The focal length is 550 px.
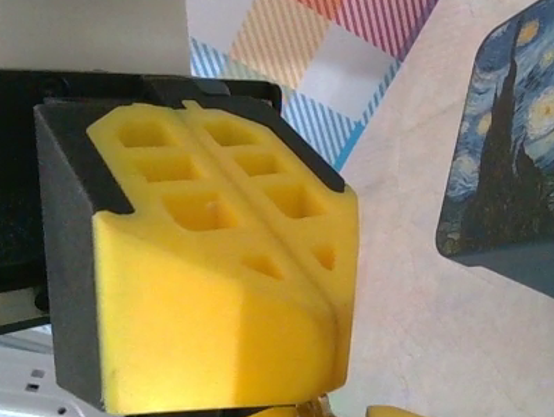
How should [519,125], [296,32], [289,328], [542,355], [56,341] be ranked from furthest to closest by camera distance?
1. [296,32]
2. [542,355]
3. [519,125]
4. [56,341]
5. [289,328]

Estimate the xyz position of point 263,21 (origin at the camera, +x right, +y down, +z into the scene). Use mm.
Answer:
(-14, -204, 608)

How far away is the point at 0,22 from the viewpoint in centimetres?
12.1

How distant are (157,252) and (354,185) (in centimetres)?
50.3

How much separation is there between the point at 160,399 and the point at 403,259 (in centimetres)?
36.0

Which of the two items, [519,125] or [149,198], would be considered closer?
[149,198]

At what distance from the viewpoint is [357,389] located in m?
0.412

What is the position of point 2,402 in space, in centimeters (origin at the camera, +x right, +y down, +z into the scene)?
(-18.3, 13.0, 37.4)

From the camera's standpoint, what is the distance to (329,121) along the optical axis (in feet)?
2.181

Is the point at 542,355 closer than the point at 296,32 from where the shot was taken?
Yes

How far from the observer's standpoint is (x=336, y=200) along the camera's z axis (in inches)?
4.03

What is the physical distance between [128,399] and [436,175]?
37.5cm

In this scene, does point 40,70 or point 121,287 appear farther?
point 40,70

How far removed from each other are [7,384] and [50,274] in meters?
0.328

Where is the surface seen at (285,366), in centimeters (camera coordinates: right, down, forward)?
(0.1, 2.3, 7.8)

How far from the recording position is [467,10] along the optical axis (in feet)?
1.592

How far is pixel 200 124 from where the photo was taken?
0.369 ft

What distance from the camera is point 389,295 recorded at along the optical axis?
0.421 metres

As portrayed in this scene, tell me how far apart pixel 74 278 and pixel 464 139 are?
0.726 feet

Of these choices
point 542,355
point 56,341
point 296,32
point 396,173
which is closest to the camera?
point 56,341

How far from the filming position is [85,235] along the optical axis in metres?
0.086

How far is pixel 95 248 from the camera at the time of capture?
0.082 metres
